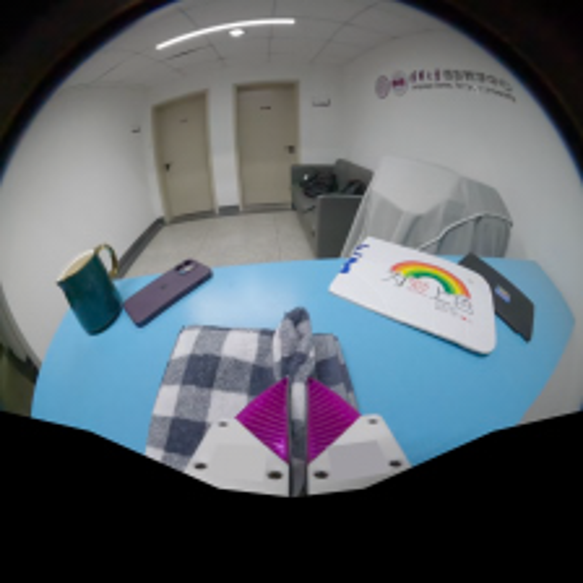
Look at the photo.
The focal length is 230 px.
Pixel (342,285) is 0.000 metres above the tabletop.
